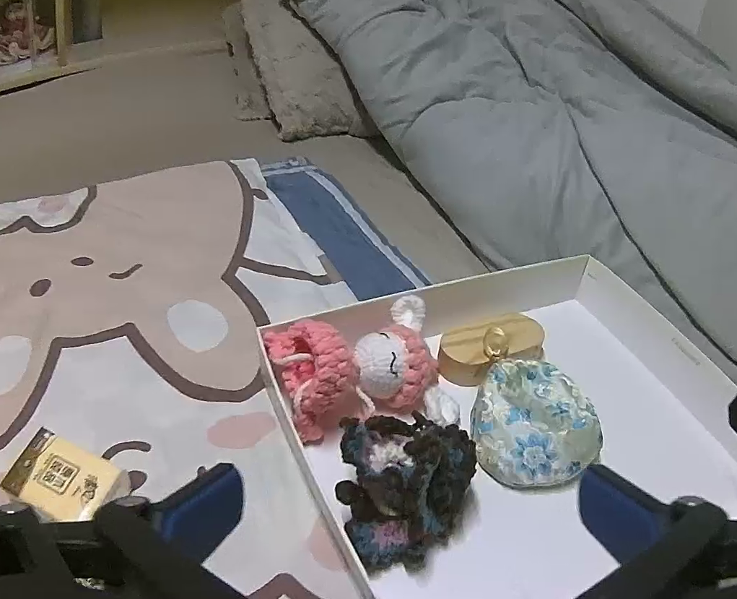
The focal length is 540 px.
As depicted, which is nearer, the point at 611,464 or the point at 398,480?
the point at 398,480

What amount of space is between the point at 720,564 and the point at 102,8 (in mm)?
1429

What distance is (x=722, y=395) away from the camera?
1.167 feet

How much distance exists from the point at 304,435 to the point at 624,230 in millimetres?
346

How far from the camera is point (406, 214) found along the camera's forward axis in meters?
0.63

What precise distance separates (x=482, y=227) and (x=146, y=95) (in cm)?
64.4

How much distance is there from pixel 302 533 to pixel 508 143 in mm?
460

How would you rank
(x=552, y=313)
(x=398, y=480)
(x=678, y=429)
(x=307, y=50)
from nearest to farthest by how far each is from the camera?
(x=398, y=480)
(x=678, y=429)
(x=552, y=313)
(x=307, y=50)

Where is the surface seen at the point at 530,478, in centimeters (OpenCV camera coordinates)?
(10.2, 11.3, 31.6)

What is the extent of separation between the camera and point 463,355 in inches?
15.37

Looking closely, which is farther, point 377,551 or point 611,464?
point 611,464

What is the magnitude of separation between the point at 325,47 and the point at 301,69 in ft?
0.18

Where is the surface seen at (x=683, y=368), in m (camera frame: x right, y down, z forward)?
(0.262, 0.054, 0.391)

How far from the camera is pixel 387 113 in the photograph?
68.0 centimetres

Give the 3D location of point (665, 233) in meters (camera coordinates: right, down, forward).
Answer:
(0.267, -0.064, 0.430)

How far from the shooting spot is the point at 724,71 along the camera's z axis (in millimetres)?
695

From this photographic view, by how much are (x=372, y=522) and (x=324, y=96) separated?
656mm

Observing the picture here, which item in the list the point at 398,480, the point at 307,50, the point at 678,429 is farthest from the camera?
the point at 307,50

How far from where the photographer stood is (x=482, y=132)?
0.59 meters

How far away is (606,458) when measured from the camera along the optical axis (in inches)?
13.63

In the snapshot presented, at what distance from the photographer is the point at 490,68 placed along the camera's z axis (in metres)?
0.66

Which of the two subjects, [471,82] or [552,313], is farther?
[471,82]

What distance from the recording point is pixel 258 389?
0.38 meters
